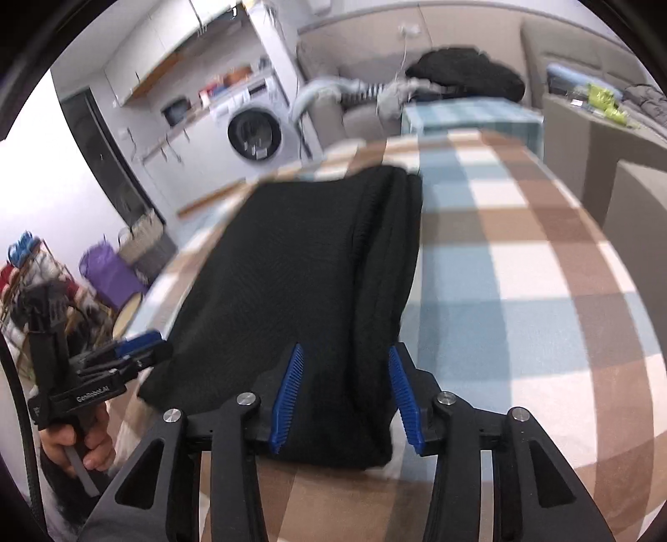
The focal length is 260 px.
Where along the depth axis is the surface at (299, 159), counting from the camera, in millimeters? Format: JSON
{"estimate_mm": 2082}

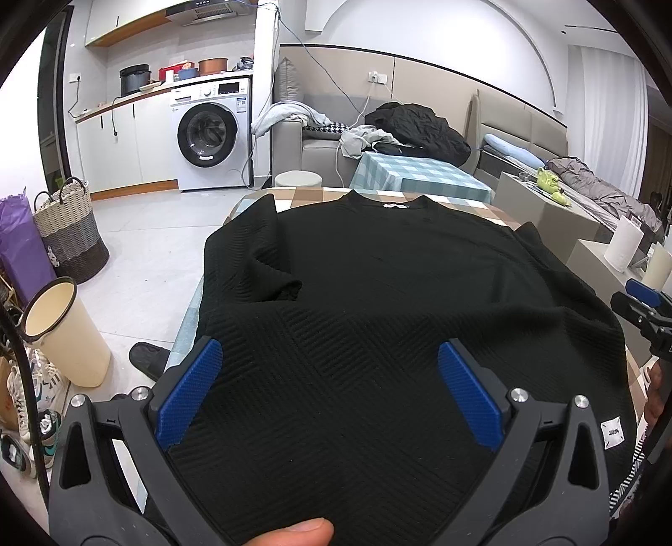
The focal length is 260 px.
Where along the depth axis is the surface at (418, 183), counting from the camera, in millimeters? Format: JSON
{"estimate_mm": 1247}

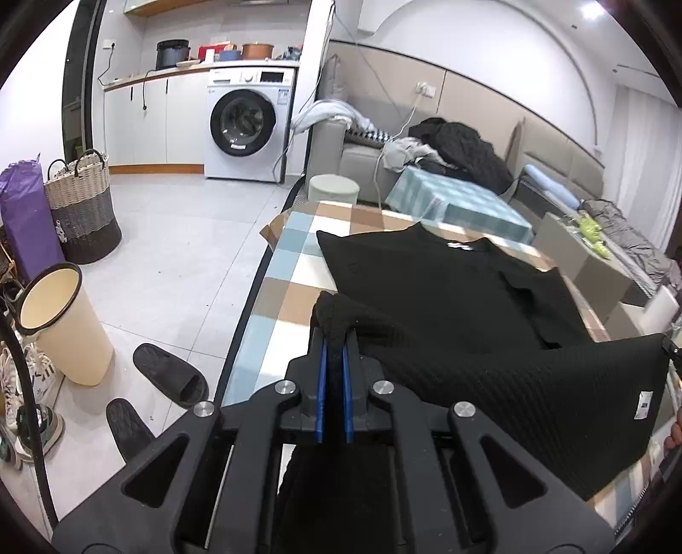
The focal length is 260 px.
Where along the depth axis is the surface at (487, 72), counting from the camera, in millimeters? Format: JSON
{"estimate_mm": 1911}

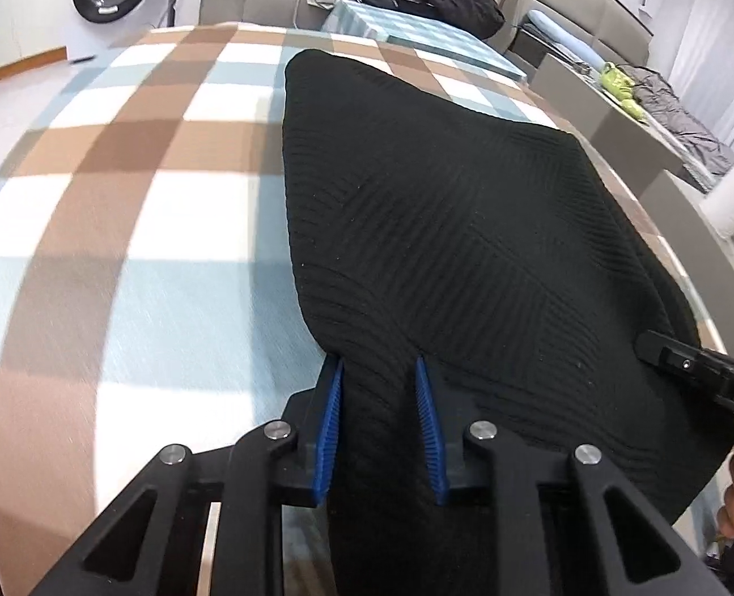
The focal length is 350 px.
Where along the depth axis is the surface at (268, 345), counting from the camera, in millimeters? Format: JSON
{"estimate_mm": 153}

